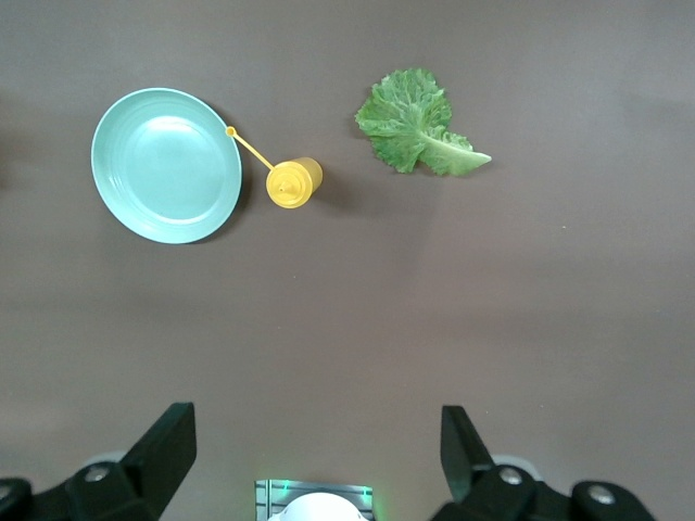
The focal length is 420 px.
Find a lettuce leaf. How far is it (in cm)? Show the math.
Position in the image: (404, 116)
Endpoints: (381, 80), (445, 174)
Size in pixels = √((445 − 381)² + (174 − 80)²) = 114 px
Actual size ≈ 14.2 cm
Depth = focal length × actual size ÷ size in pixels = 420 × 14.2 ÷ 114 = 52.3 cm
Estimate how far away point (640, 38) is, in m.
0.510
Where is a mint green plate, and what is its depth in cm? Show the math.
Position in the image: (165, 157)
Endpoints: (166, 89), (166, 242)
Size in pixels = 242 − 89 = 153 px
Actual size ≈ 19.8 cm
Depth = focal length × actual size ÷ size in pixels = 420 × 19.8 ÷ 153 = 54.4 cm
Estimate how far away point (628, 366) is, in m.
0.623
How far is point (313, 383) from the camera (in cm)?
64.7
